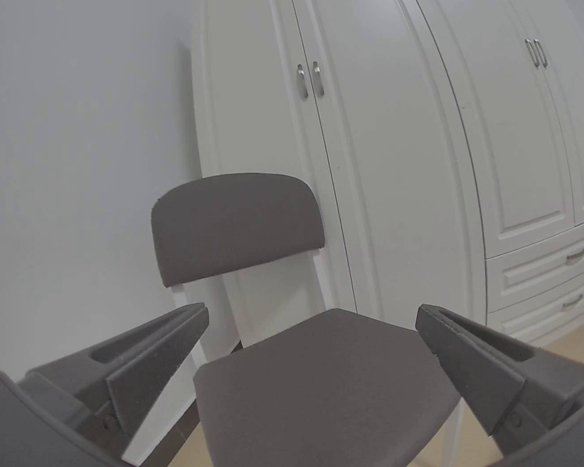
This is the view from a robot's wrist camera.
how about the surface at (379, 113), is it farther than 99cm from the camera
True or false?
False
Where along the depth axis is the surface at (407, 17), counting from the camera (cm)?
About 45cm from the camera.
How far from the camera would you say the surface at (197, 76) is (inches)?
25in, roughly.
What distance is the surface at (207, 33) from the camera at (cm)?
Maybe 60cm.
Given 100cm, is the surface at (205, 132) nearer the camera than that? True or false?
True
